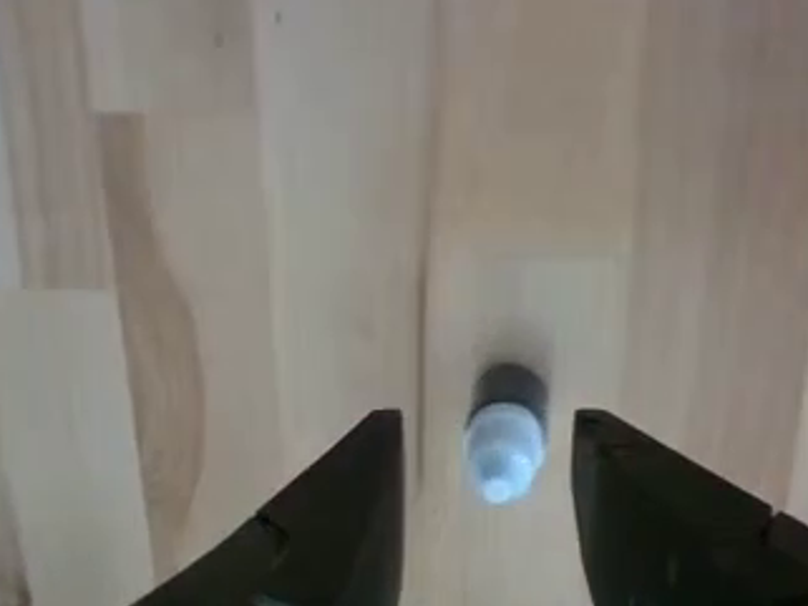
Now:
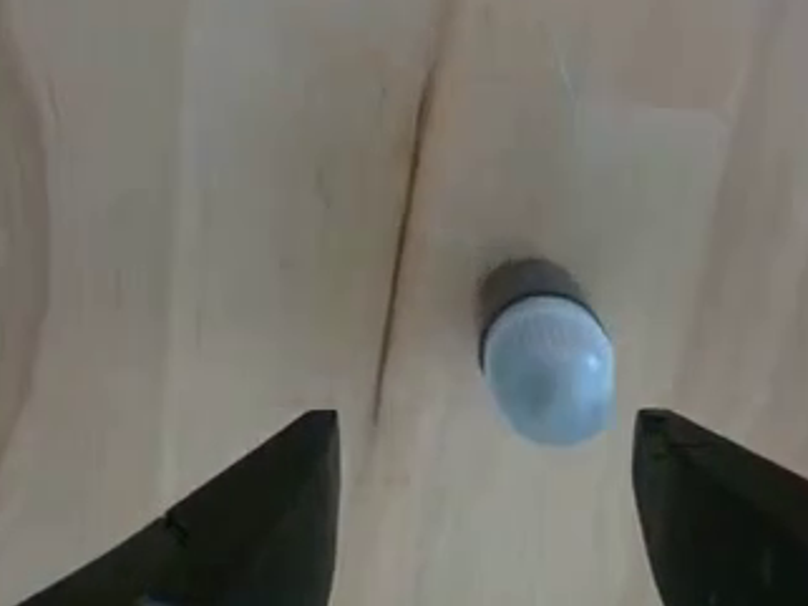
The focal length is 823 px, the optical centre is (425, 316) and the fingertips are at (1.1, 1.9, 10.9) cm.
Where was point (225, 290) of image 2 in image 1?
[314, 405]
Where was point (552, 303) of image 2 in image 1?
[504, 410]
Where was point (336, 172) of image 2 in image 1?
[371, 318]
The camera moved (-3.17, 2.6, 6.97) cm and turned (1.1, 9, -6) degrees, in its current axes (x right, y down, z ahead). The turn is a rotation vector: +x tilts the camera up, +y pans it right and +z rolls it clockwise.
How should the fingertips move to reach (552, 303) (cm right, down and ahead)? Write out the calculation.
Match in image 1: (504, 410)
Lens distortion: small
Corrected for the turn = (504, 410) rotated by (-1.1, -9, 6) degrees = (364, 427)
Parallax in x = 364 − 552 = -188 px
Pixels from centre = 364 − 425 = -61 px
Depth = (focal length × move right − pixels from centre × move ahead) ÷ parallax = (823 × (-3.17) − (-61) × 6.97) ÷ (-188) = (-2608.91 − (-425.17)) ÷ (-188) = -2183.74 ÷ (-188) = 11.6 cm
Right of the camera = (x − centre x) × depth ÷ focal length = (552 − 425) × 11.6 ÷ 823 = 1.8 cm
Down from the camera = (y − centre y) × depth ÷ focal length = (303 − 316) × 11.6 ÷ 823 = -0.2 cm
Offset = (right, down, depth) − fingertips = (1.8, -0.2, 11.6) − (1.1, 1.9, 10.9) = (0.7, -2.1, 0.7) cm
Between the fingers? maybe
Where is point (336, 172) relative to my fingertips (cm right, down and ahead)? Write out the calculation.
Match in image 1: (371, 318)
Lens distortion: small
Corrected for the turn = (371, 318) rotated by (-1.1, -9, 6) degrees = (238, 321)
Parallax in y = 321 − 172 = 149 px
Pixels from centre = 321 − 316 = 5 px
Depth = (focal length × move down − pixels from centre × move ahead) ÷ parallax = (823 × 2.6 − 5 × 6.97) ÷ 149 = (2139.8 − 34.85) ÷ 149 = 2104.95 ÷ 149 = 14.1 cm
Right of the camera = (x − centre x) × depth ÷ focal length = (336 − 425) × 14.1 ÷ 823 = -1.5 cm
Down from the camera = (y − centre y) × depth ÷ focal length = (172 − 316) × 14.1 ÷ 823 = -2.5 cm
Offset = (right, down, depth) − fingertips = (-1.5, -2.5, 14.1) − (1.1, 1.9, 10.9) = (-2.6, -4.4, 3.2) cm
Between the fingers? no
